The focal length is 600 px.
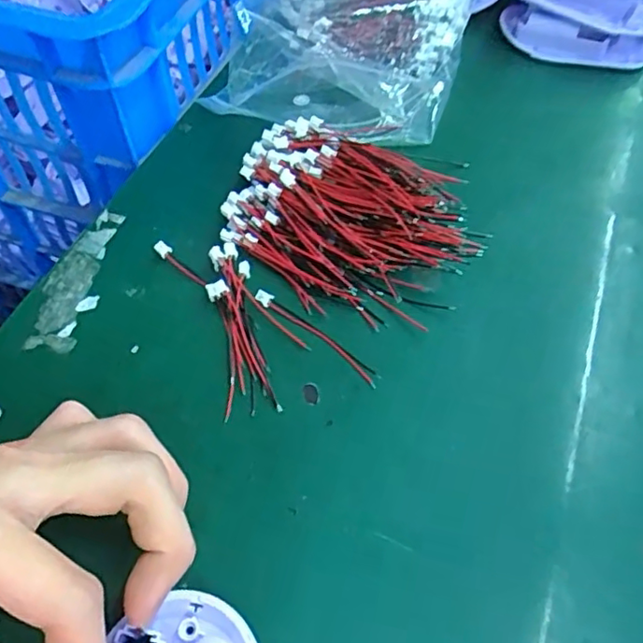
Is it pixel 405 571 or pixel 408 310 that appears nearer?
pixel 405 571

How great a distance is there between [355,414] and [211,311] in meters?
0.085

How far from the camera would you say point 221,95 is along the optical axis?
1.187 ft

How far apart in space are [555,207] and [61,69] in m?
0.268

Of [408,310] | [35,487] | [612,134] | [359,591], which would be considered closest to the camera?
[35,487]

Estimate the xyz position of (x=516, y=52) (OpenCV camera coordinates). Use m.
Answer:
(0.128, -0.176, 0.389)

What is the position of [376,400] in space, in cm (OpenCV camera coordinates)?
(2.3, 3.3, 25.3)

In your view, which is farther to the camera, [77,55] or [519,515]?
[77,55]

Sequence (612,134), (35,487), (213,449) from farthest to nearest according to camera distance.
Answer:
(612,134), (213,449), (35,487)

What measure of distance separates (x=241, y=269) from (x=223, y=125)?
0.111m

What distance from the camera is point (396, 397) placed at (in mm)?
254

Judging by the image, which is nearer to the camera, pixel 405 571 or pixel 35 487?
pixel 35 487

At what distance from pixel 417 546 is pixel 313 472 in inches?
1.85

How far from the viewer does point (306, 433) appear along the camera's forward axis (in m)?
0.245

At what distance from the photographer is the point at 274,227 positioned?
29.5 cm

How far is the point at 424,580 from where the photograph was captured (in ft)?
0.696

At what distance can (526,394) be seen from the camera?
253 mm

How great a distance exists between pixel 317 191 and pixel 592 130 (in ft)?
0.549

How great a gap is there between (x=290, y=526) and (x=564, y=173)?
9.19 inches

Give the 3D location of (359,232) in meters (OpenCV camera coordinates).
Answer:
(0.018, -0.043, 0.288)

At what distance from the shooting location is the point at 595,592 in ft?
0.681

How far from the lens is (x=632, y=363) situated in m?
0.255

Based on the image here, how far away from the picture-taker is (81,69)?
307 millimetres
